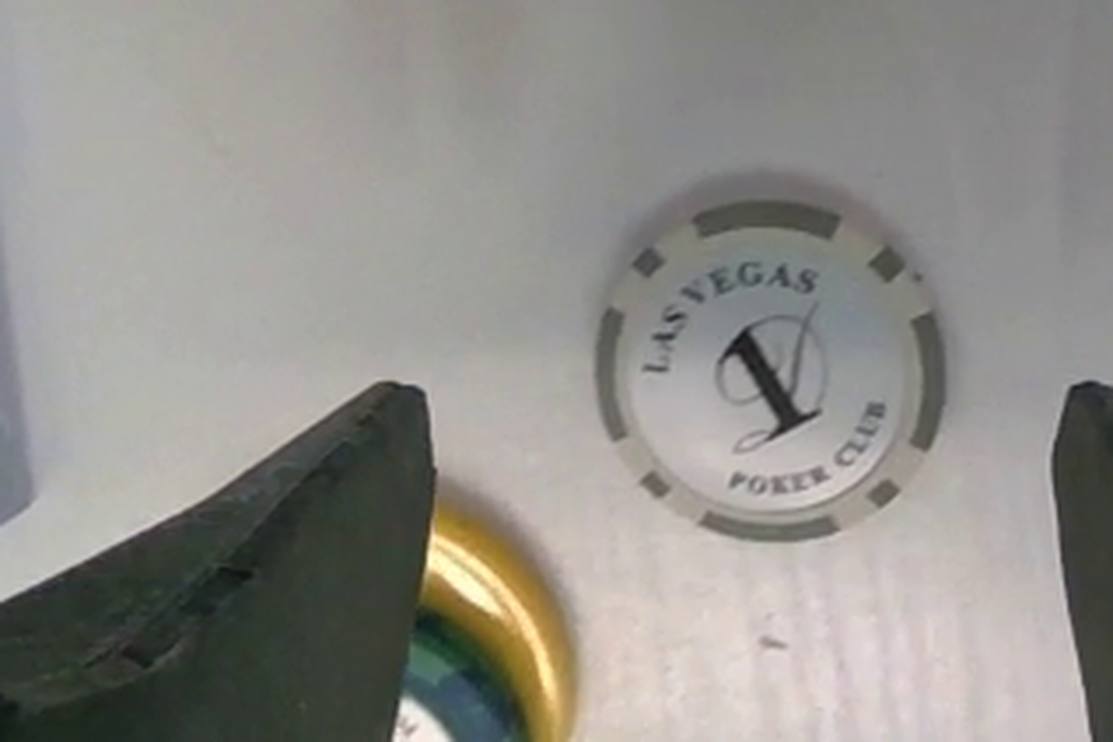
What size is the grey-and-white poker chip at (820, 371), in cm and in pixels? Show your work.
Physical size ≈ 4.0 cm
Opposite edges: (596, 371), (943, 371)
Apparent size = 943 − 596 = 347 px
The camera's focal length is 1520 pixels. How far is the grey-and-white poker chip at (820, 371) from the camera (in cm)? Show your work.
Depth = focal length × physical size / apparent size = 1520 × 4.0 / 347 = 17.5 cm
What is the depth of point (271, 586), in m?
0.099
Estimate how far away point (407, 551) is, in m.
0.138
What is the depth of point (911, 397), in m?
0.174
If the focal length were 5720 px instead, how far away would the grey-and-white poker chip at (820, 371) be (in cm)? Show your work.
Depth = focal length × physical size / apparent size = 5720 × 4.0 / 347 = 65.9 cm
